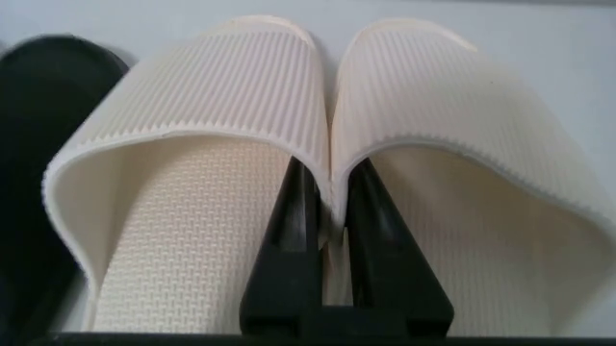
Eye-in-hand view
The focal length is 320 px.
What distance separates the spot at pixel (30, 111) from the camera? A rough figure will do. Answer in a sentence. By my estimate, the spot at pixel (30, 111) is 19 cm from the camera.
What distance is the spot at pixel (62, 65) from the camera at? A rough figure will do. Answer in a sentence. Measured from the camera, the spot at pixel (62, 65) is 18 cm away.
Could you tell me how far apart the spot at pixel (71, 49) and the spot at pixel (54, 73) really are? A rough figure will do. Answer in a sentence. The distance from the spot at pixel (71, 49) to the spot at pixel (54, 73) is 2 cm.
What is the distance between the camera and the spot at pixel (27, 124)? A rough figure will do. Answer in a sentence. In this image, the depth of the spot at pixel (27, 124) is roughly 19 cm.
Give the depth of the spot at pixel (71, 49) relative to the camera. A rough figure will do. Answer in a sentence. The z-distance from the camera to the spot at pixel (71, 49) is 17 cm.
